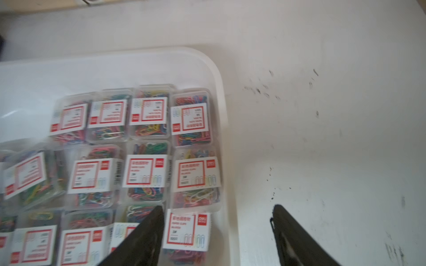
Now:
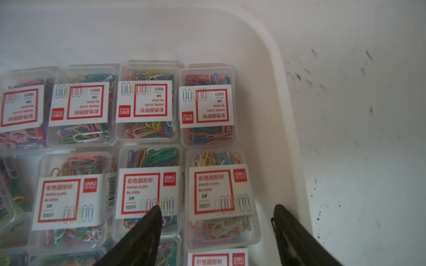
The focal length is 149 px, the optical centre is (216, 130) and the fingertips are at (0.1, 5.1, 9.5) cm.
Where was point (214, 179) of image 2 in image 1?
[192, 166]
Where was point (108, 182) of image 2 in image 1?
[116, 164]
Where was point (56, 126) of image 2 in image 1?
[92, 127]
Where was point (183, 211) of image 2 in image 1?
[168, 186]
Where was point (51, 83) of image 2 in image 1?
[91, 102]
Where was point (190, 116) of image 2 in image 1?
[178, 127]
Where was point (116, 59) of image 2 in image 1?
[132, 85]
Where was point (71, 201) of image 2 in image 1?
[92, 175]
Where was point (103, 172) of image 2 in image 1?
[113, 157]
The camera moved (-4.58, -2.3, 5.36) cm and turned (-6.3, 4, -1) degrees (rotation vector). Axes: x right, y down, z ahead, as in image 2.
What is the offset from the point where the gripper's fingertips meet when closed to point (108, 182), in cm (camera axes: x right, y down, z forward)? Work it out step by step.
In image 1: (116, 164)
Lens distortion: small
Corrected for the turn = (116, 164) rotated by (6.3, -4, 1) degrees = (102, 147)
Disparity in y = 147 - 182 = -35 px
Pixels from centre = 147 - 130 = 17 px
Depth = (focal length * move down - pixels from centre * move ahead) / disparity = (149 * (-2.3) - 17 * 5.36) / (-35) = (-342.7 - 91.12) / (-35) = -433.82 / (-35) = 12.4 cm
Right of the camera ~ -9.0 cm
Down from the camera ~ 4.1 cm
From the fingertips = (right, down, depth) - fingertips = (-9.0, 4.1, 12.4) - (0.1, 5.1, 9.5) = (-9.1, -1.0, 2.9) cm
Is that point where the fingertips would close? no
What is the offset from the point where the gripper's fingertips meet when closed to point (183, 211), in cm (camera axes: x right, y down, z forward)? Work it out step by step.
In image 1: (168, 186)
Lens distortion: small
Corrected for the turn = (168, 186) rotated by (6.3, -4, 1) degrees = (157, 168)
Disparity in y = 168 - 211 = -43 px
Pixels from centre = 168 - 130 = 38 px
Depth = (focal length * move down - pixels from centre * move ahead) / disparity = (149 * (-2.3) - 38 * 5.36) / (-43) = (-342.7 - 203.68) / (-43) = -546.38 / (-43) = 12.7 cm
Right of the camera ~ -2.8 cm
Down from the camera ~ 6.5 cm
From the fingertips = (right, down, depth) - fingertips = (-2.8, 6.5, 12.7) - (0.1, 5.1, 9.5) = (-2.9, 1.4, 3.2) cm
Is that point where the fingertips would close? no
